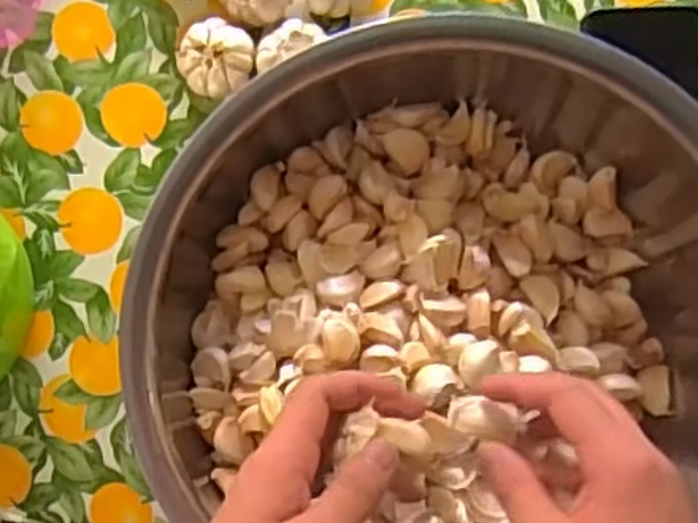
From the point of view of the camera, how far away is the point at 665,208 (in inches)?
24.55

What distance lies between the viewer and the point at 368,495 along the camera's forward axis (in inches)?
17.27

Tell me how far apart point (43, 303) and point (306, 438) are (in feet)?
0.967

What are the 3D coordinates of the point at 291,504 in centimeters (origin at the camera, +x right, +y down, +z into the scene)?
(-2.7, 11.2, 42.7)

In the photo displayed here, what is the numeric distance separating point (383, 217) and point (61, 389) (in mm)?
266

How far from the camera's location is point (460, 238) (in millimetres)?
590

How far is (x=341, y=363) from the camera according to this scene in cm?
55.8

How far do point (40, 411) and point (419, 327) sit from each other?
11.24 inches

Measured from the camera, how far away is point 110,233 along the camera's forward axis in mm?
657

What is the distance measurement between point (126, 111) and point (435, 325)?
0.902 feet

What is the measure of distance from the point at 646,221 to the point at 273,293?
0.808 ft

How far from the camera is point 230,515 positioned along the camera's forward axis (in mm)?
428

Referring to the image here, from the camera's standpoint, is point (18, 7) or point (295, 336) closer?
point (295, 336)

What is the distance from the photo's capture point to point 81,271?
2.151 feet

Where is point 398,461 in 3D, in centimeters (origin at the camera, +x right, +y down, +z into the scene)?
(2.3, 9.7, 45.6)

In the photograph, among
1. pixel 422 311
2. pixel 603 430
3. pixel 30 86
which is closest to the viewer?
pixel 603 430

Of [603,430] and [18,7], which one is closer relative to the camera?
[603,430]

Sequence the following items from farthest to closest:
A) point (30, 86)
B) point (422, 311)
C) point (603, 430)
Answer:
1. point (30, 86)
2. point (422, 311)
3. point (603, 430)

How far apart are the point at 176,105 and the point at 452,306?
24.9 centimetres

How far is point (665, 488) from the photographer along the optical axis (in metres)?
0.430

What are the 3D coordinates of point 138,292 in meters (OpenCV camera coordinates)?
(-0.126, 0.019, 0.540)

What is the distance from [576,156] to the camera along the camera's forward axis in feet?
2.106

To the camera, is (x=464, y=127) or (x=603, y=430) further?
(x=464, y=127)
